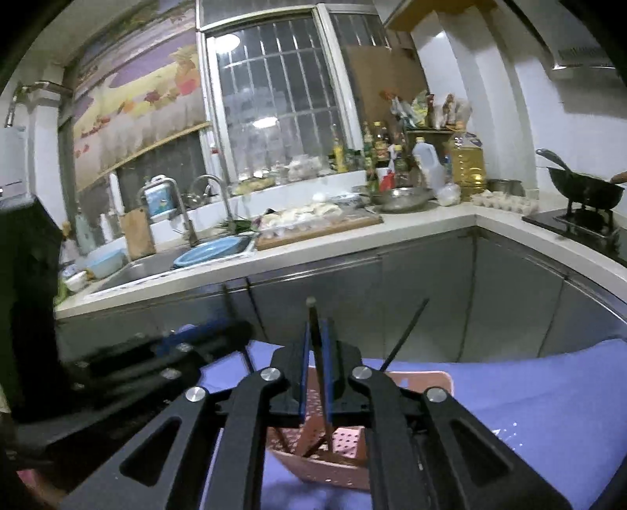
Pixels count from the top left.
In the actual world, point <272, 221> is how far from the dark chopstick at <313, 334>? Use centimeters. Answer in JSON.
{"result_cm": 68.3}
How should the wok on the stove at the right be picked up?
By its handle
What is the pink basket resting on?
A blue-purple cloth
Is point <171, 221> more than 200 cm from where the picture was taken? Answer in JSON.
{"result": false}
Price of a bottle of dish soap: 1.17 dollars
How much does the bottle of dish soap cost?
The bottle of dish soap costs 1.17 dollars.
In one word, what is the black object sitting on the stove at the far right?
Wok
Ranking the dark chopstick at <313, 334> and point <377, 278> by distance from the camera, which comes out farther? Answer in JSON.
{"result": "point <377, 278>"}
